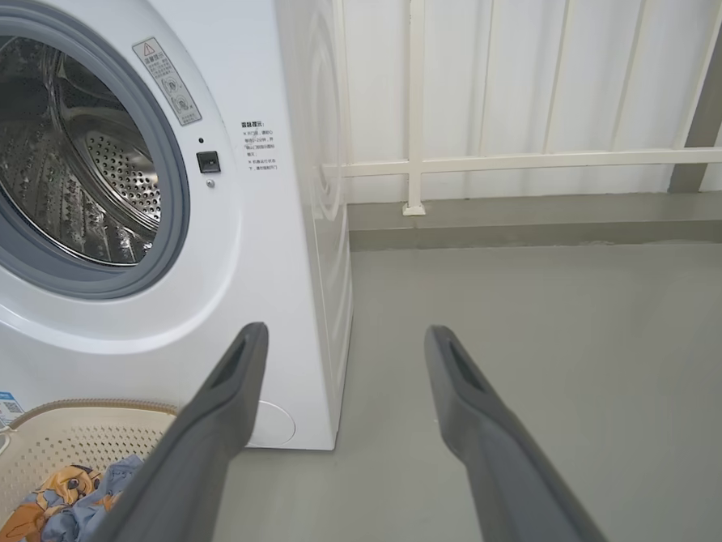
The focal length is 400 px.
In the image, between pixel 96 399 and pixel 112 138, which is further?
pixel 112 138

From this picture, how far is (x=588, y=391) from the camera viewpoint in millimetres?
699

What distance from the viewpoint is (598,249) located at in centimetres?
114.4

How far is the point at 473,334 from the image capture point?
852 millimetres

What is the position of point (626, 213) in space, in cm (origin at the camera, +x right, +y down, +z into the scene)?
(75.9, -16.5, 119.9)

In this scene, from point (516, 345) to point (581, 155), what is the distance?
667 millimetres

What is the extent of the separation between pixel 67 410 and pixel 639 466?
0.813 metres

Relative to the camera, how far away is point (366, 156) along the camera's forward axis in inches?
48.52

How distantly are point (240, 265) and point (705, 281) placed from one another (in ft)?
3.553

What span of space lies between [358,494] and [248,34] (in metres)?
0.562

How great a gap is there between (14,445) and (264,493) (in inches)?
13.80

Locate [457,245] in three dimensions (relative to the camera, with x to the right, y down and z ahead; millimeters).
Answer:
(281, -76, 1209)

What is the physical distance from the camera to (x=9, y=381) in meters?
0.562

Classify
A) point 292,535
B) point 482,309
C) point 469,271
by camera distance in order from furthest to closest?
point 469,271
point 482,309
point 292,535

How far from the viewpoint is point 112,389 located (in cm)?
55.1

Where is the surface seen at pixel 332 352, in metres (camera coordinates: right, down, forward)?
(-0.042, 0.117, 0.575)

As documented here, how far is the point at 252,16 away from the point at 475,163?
3.213ft

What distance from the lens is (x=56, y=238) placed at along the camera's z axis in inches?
21.15

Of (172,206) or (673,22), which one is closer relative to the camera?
(172,206)

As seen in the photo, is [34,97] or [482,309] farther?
[482,309]

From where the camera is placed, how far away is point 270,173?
383 mm

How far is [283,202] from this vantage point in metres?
0.396

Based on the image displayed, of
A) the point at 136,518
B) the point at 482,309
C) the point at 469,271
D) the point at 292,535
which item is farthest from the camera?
the point at 469,271
